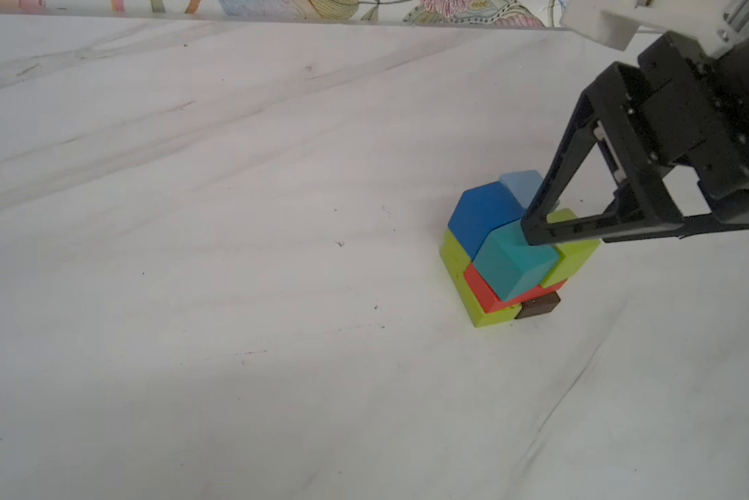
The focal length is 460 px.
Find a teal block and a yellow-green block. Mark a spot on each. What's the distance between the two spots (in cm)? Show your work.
Teal block: pixel (512, 265), depth ≈ 26.5 cm
Yellow-green block: pixel (571, 265), depth ≈ 28.4 cm
Gap in the image plane ≈ 4.4 cm
Depth gap = 28.4 - 26.5 = 1.9 cm
Total distance = √(gap in the image plane² + depth gap²) = √(4.4² + 1.9²) = 4.8 cm
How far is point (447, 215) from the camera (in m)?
0.359
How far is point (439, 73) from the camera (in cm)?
47.2
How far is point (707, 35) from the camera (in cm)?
21.1
